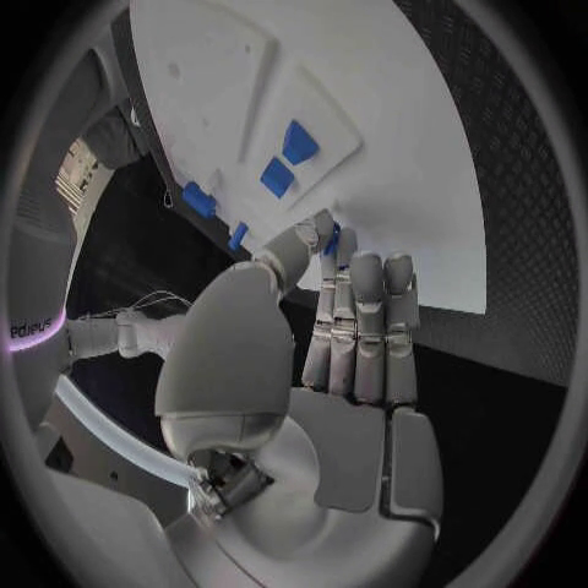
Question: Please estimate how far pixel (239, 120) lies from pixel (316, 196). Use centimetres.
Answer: around 8.3 centimetres

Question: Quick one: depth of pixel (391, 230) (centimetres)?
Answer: around 11.7 centimetres

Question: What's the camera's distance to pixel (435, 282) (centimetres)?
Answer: around 12.3 centimetres

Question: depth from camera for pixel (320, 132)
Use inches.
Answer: around 3.1 inches

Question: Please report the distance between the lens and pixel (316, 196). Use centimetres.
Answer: around 13.6 centimetres

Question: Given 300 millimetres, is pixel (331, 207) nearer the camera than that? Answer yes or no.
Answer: yes

